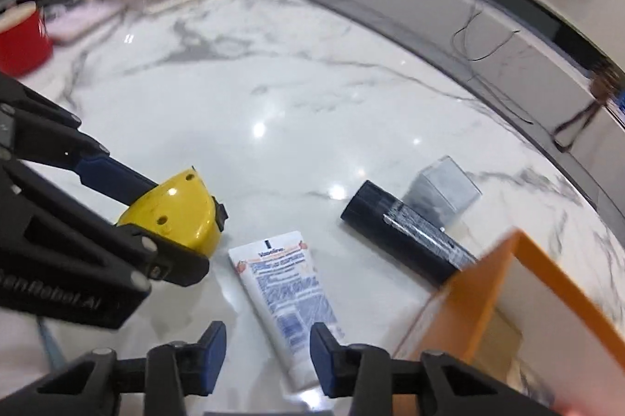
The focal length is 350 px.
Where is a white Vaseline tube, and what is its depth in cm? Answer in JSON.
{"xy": [276, 271], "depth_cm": 25.7}
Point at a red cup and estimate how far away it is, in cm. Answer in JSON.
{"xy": [19, 40], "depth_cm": 31.8}
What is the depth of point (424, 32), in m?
1.31
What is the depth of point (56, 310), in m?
0.08
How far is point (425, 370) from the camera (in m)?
0.08
